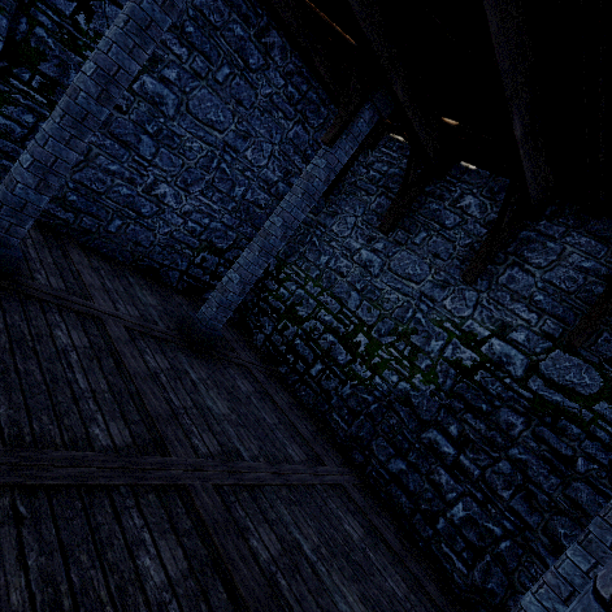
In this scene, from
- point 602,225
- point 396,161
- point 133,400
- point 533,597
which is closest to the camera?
point 533,597

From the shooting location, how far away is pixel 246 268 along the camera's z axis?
7293 mm

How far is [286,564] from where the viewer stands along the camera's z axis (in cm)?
396

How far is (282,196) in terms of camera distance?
33.8 ft

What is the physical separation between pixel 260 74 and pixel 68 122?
4.82 metres

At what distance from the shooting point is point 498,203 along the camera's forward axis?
7.76 metres

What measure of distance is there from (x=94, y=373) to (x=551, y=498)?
19.9 feet

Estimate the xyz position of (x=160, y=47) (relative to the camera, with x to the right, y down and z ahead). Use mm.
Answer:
(-2430, -4368, 7350)

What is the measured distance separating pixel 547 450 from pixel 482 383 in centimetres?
139

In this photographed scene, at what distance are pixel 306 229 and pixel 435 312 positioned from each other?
4.21 metres

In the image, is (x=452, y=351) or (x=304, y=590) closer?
(x=304, y=590)

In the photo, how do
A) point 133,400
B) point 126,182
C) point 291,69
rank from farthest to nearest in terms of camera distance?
point 291,69 → point 126,182 → point 133,400

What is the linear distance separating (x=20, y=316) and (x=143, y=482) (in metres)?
2.50

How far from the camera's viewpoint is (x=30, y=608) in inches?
92.8

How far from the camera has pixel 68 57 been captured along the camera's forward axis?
22.2 feet

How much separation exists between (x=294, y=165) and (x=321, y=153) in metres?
3.02

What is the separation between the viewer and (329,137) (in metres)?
6.94

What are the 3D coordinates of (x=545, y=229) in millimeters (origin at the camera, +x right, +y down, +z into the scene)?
(4226, -1349, 7084)

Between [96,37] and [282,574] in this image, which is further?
[96,37]

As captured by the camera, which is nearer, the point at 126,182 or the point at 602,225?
the point at 602,225

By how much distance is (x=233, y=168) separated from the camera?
9207 mm

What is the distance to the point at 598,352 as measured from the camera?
5.99 meters

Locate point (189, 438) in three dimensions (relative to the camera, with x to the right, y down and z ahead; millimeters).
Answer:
(-1318, 1517, 4811)
